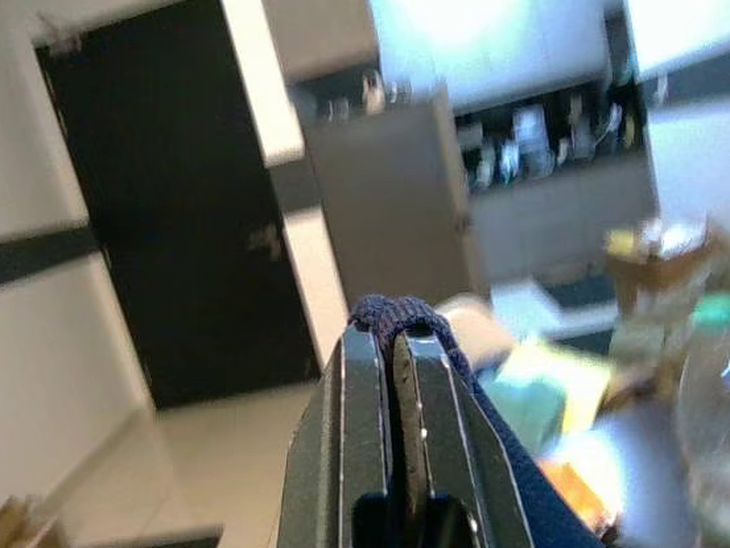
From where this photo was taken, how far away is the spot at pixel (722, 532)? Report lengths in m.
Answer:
Around 0.509 m
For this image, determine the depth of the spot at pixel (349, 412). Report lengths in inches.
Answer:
Around 3.0 in
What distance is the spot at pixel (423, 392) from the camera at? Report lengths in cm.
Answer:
Around 8.1 cm
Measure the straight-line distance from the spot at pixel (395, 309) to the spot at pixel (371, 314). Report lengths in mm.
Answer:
Around 6 mm
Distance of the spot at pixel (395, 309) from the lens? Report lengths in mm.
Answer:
Around 103 mm
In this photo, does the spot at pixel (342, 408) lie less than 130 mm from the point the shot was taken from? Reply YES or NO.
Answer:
YES
